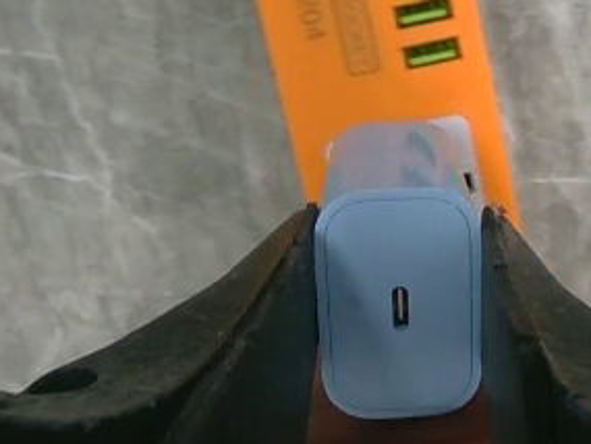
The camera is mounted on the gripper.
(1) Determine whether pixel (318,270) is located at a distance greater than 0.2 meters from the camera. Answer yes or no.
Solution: No.
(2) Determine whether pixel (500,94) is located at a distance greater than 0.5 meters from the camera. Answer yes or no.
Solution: No.
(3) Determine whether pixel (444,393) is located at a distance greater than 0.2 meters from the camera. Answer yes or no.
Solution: No.
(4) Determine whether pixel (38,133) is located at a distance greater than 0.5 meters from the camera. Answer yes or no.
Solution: No.
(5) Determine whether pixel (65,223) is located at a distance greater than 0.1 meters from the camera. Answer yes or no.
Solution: Yes.
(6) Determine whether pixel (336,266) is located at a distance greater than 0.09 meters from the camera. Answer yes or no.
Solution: Yes.
